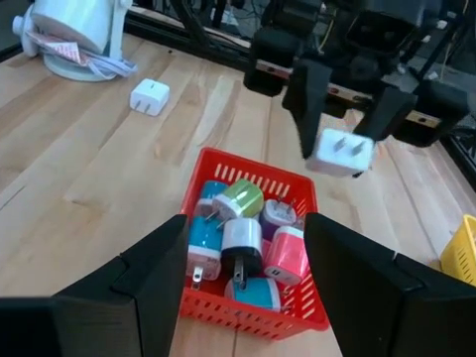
Looking at the picture, what's the actual width of the white plug near (151, 93) (cm)?
Answer:
Just about 4.5 cm.
Could you estimate how far the red tray near (221, 167) is from the camera (cm)?
Answer:
31.2 cm.
Order the white plug near (151, 93) and the pink-and-white power adapter near (286, 259) by distance to the camera: which is closest?
Answer:
The nearer one is the pink-and-white power adapter.
